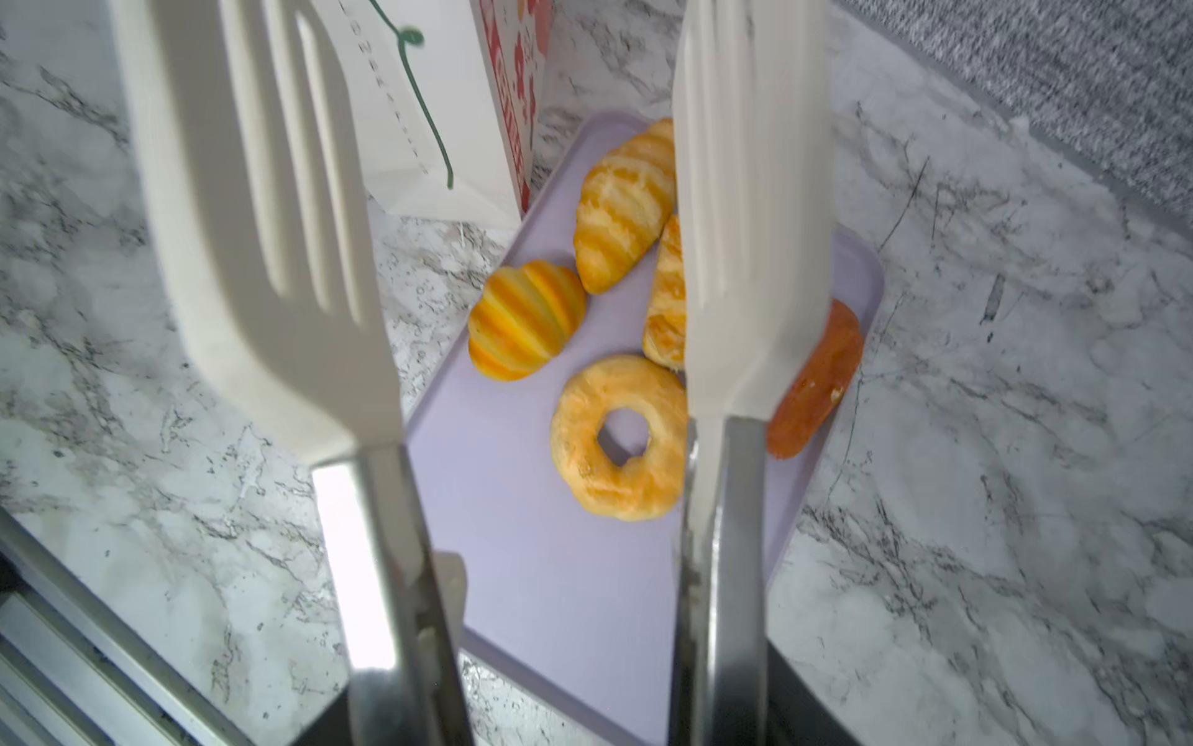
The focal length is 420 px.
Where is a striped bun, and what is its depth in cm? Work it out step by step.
Position in the image: (525, 319)
Endpoints: (481, 372), (561, 267)
Apparent size = sqrt((561 - 481)^2 + (372 - 267)^2) = 132 px
True size: about 8.8 cm
Depth = focal length * true size / apparent size = 420 * 8.8 / 132 = 28.0 cm
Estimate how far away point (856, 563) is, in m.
0.30
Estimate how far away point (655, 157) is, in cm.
29.8
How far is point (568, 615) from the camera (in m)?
0.28
